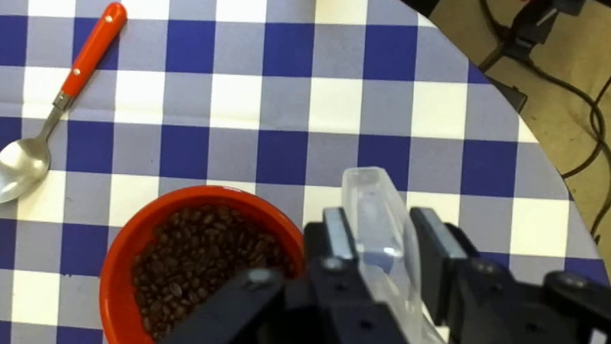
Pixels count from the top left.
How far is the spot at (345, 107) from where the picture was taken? 416 mm
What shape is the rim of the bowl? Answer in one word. Round
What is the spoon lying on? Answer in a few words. The checked tablecloth
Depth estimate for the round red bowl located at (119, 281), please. 377 mm
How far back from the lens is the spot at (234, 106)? 422 mm
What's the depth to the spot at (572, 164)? 1141 mm
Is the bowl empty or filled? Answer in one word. Filled
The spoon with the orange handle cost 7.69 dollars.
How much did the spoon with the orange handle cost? The spoon with the orange handle cost 7.69 dollars.
